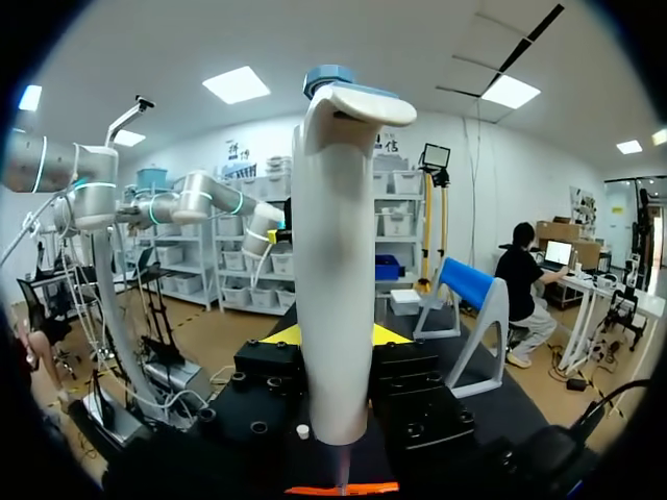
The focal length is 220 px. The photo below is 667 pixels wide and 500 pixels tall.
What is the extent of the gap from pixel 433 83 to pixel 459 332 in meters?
2.41

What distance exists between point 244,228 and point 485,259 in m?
3.09

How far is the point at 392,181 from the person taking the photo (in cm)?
212.9

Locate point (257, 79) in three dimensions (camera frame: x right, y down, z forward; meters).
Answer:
(-0.821, -1.679, 1.688)

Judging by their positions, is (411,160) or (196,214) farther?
(411,160)

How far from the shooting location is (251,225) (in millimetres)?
643

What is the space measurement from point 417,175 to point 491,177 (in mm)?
1401

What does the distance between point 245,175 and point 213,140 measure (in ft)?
3.14

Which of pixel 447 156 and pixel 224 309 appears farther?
pixel 224 309

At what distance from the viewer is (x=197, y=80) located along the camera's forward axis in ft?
4.83

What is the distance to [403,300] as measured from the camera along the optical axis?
2.659ft

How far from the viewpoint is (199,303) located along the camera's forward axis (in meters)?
2.59

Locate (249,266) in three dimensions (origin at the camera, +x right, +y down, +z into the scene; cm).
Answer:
(-100.1, 26.0, 234.9)

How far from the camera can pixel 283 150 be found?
2.67 m

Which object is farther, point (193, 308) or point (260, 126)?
point (260, 126)

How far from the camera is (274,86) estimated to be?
193.8 cm

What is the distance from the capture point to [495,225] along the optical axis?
8.006 ft
